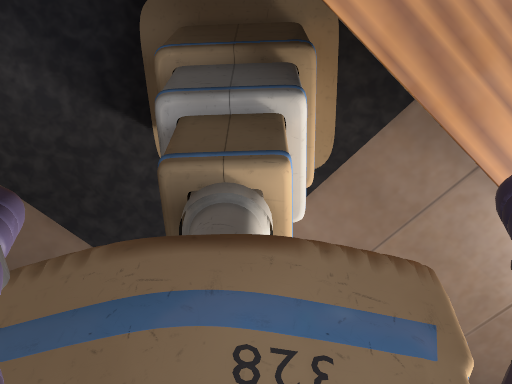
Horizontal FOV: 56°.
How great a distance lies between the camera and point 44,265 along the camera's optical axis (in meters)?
0.429

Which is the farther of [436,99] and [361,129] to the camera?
[361,129]

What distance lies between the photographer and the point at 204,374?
0.305m

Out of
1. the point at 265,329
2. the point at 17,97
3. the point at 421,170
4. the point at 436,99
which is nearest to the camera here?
the point at 265,329

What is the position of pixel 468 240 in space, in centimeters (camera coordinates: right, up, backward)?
(77.8, -17.8, -176.3)

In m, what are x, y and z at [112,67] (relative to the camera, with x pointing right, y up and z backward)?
(-0.432, 0.375, -1.451)

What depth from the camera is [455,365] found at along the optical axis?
0.350 meters

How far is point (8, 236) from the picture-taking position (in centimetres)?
12.4

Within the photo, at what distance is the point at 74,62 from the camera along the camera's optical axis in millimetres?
1444

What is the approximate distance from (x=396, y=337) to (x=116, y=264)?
228 mm

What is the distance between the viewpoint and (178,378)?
304mm

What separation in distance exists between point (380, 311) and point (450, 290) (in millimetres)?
1662

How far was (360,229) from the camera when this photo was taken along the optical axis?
68.53 inches

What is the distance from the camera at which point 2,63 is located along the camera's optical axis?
4.741ft

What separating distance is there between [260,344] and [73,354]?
0.131m

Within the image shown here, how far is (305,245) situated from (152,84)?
97.4 centimetres

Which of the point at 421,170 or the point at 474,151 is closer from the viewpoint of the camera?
the point at 474,151

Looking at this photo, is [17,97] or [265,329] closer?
[265,329]

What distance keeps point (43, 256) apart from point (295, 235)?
0.941 m

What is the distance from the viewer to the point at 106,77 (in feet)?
4.806

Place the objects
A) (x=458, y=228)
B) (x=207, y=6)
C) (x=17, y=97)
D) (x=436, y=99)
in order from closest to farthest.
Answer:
(x=436, y=99) < (x=207, y=6) < (x=17, y=97) < (x=458, y=228)

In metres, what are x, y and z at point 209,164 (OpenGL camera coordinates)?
(-0.061, 0.036, -0.636)

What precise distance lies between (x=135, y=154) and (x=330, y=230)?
733 mm
